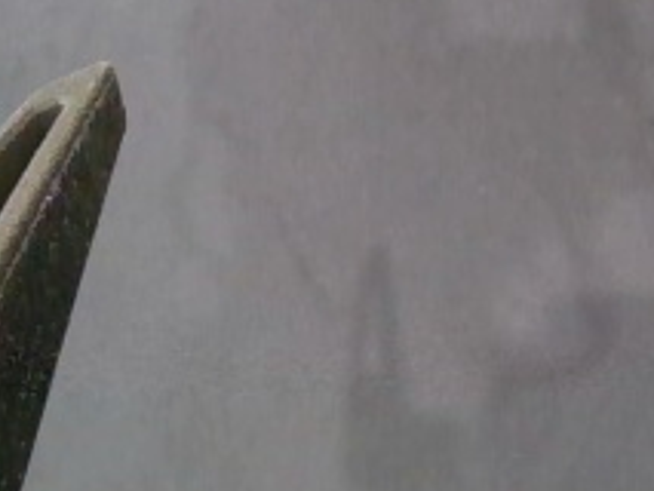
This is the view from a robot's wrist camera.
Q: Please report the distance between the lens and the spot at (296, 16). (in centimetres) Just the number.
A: 30.1
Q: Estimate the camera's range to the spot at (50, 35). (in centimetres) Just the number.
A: 31.9
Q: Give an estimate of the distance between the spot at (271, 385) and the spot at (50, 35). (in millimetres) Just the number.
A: 130
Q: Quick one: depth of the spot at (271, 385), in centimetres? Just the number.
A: 30.3
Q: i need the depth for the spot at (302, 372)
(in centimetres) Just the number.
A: 30.1
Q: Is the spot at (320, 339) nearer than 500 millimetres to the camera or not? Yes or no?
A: yes
